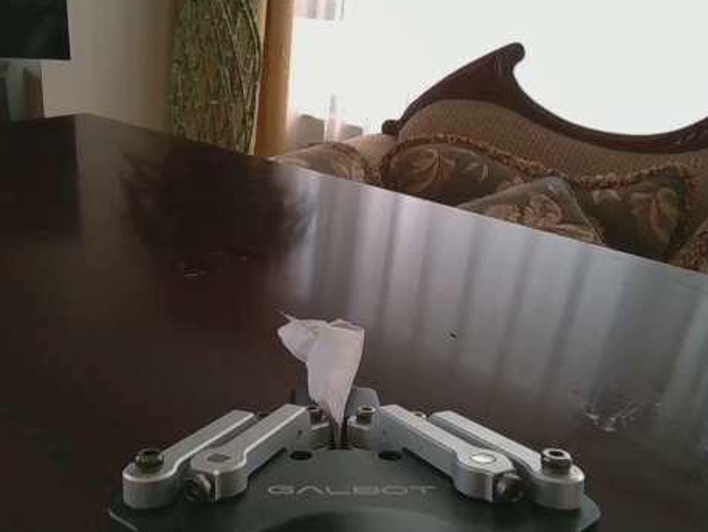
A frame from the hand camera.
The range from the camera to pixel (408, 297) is 34.5 centimeters.
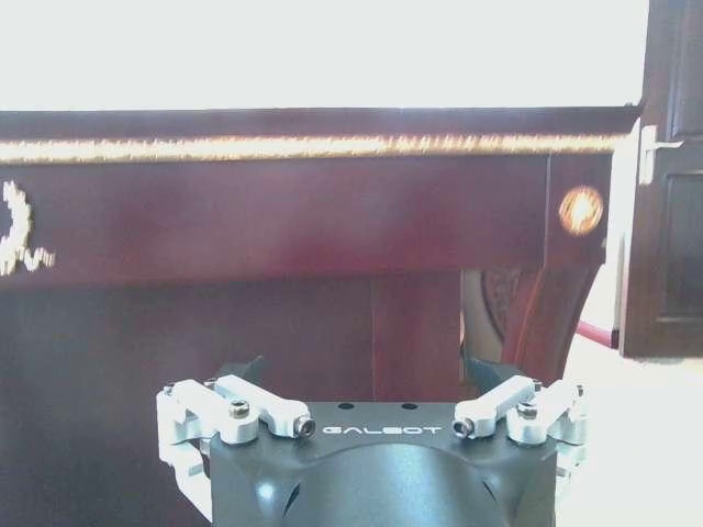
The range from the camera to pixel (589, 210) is 44.6 centimeters.
